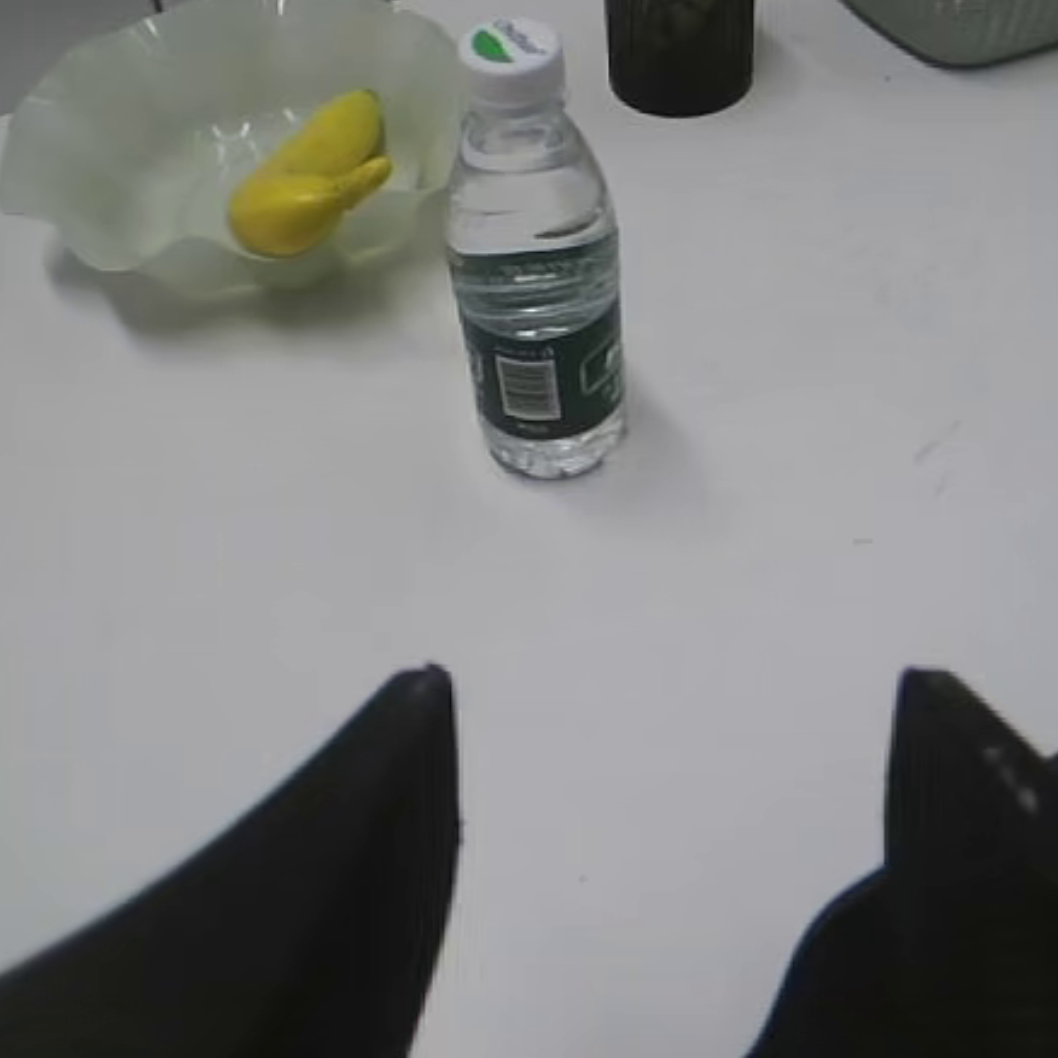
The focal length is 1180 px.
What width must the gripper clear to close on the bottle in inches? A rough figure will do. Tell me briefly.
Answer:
About 2 in across.
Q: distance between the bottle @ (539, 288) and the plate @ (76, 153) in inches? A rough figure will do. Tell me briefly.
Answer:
About 12 in, straight-line.
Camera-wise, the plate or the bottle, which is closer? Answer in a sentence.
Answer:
The bottle sits closer.
